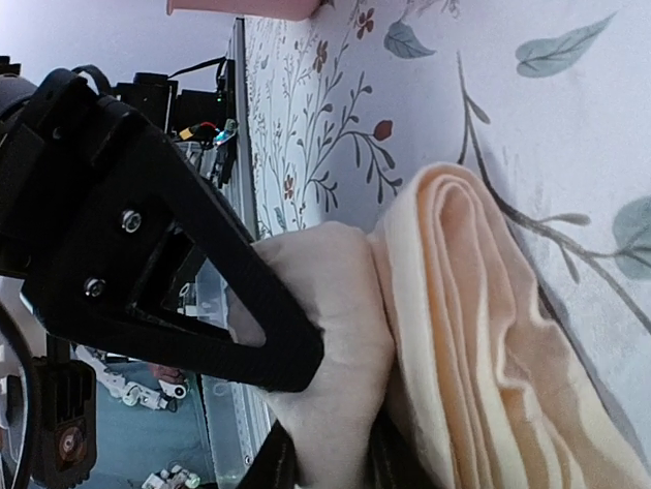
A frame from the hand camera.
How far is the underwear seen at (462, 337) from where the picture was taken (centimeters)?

It's about 6.9 cm away.

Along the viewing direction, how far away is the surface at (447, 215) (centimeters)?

Somewhere near 7.6 cm.

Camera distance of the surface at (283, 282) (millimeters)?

It's about 92 mm away.

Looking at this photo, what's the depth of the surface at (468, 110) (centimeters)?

Close to 8.2 cm.

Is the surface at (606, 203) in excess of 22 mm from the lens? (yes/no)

yes

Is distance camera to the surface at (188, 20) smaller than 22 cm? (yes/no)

no

